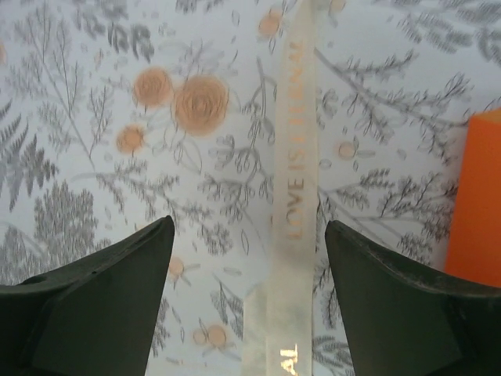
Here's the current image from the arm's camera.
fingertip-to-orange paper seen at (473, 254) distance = 100 millimetres
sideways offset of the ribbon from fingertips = 17 millimetres right
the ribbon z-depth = 171 millimetres
